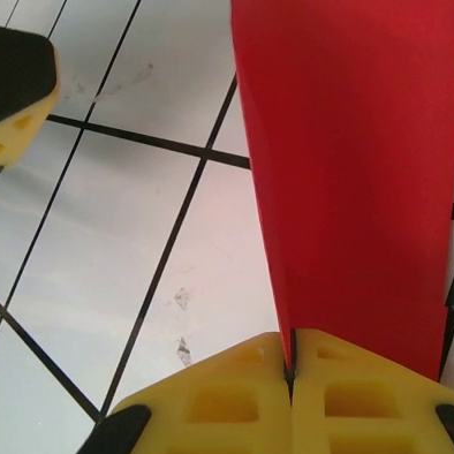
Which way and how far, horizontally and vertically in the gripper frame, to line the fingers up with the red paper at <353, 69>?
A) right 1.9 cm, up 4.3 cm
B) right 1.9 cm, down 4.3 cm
A)
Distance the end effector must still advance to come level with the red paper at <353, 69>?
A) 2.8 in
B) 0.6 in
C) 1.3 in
A)
